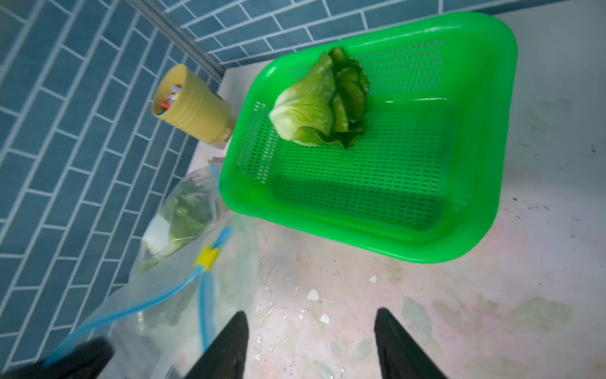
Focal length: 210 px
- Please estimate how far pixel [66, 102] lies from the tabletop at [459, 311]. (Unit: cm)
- 78.3cm
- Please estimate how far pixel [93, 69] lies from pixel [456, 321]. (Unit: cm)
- 79.8cm
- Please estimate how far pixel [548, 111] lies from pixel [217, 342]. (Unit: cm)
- 40.1cm
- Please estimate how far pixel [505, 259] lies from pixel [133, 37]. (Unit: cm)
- 82.8cm
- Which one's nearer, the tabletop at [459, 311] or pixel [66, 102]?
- the tabletop at [459, 311]
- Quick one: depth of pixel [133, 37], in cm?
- 52.1cm
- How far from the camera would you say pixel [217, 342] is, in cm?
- 7.4cm
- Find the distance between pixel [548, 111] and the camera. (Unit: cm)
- 25.8cm
